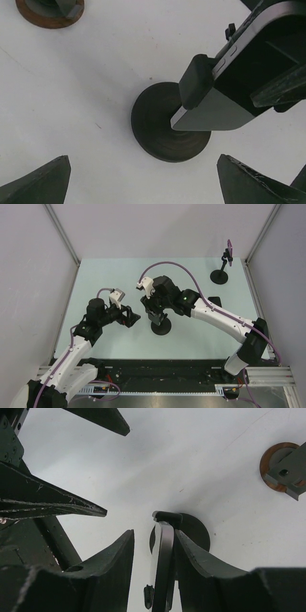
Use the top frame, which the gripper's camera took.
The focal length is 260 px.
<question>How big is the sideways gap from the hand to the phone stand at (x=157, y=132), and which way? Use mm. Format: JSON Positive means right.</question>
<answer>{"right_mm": 16}</answer>
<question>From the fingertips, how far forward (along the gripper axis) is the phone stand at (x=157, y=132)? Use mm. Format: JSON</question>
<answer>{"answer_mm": 128}</answer>
